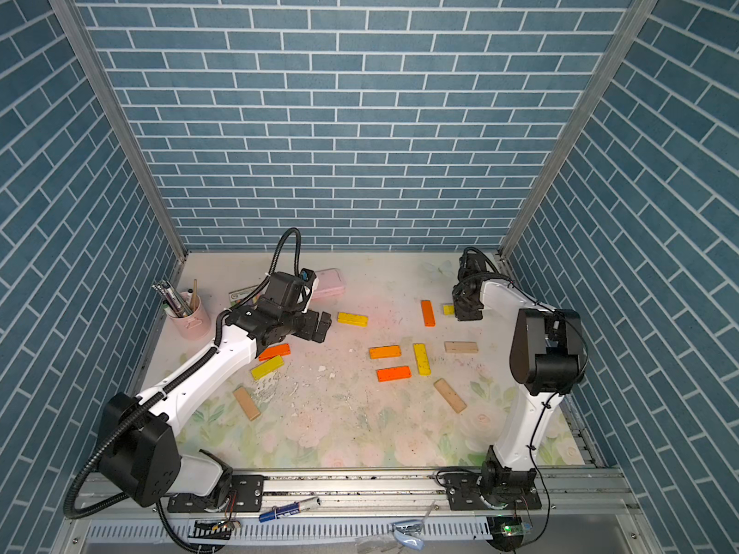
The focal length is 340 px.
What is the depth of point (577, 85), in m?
0.848
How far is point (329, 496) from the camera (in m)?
0.759
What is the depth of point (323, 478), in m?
0.789
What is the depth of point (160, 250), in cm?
113.9
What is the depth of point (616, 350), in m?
0.793
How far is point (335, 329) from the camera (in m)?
1.023
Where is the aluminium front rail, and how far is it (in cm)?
(313, 507), 72.4 cm
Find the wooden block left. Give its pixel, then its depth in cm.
(249, 408), 87.7 cm
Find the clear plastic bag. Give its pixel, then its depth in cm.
(410, 532), 69.9 cm
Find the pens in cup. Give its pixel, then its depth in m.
(178, 306), 0.943 m
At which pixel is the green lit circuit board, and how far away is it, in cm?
(507, 532), 71.2 cm
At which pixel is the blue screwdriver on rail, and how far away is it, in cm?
(284, 510), 71.5 cm
